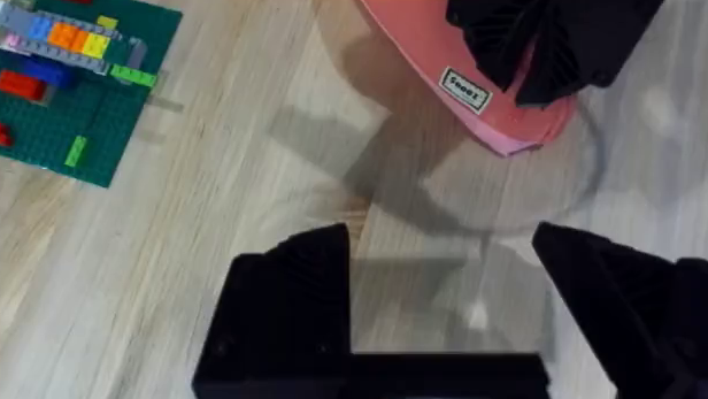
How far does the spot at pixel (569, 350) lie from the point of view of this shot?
Around 28.7cm.

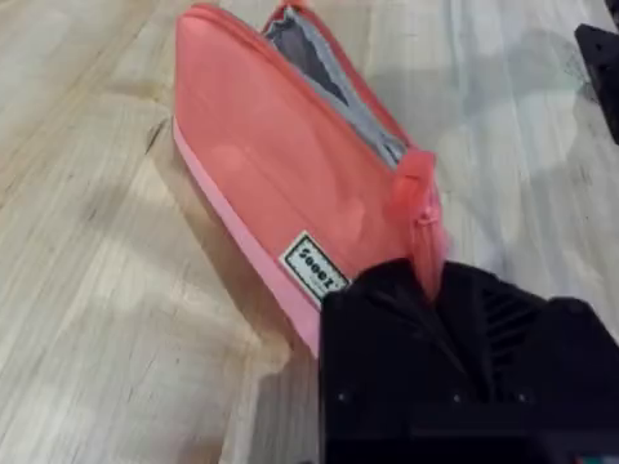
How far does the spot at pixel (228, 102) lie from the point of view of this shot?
Around 22.2cm.

